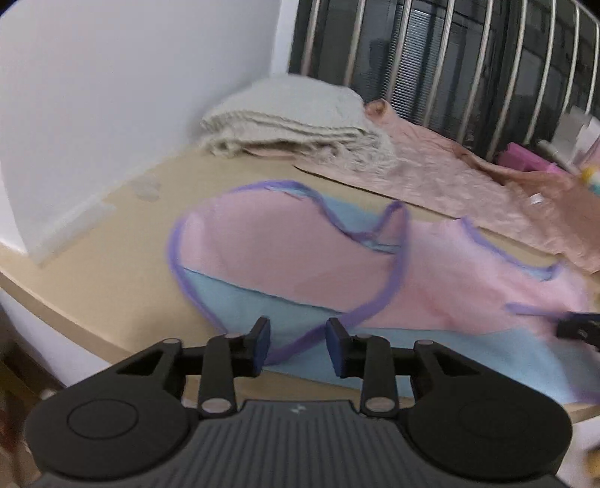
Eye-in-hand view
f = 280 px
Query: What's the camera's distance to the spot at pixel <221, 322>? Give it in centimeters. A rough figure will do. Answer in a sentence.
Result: From the lens, the spot at pixel <221, 322> is about 17 cm away.
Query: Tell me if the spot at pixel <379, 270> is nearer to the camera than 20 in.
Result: yes
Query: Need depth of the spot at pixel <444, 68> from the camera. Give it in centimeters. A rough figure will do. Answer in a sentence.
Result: The distance between the lens and the spot at pixel <444, 68> is 64 cm.
